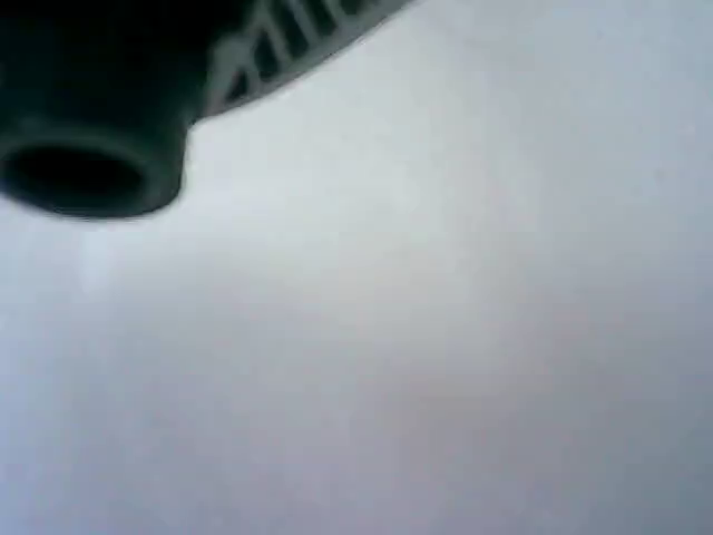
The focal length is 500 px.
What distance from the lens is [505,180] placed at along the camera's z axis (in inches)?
6.37

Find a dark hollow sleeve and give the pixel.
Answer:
(90,167)
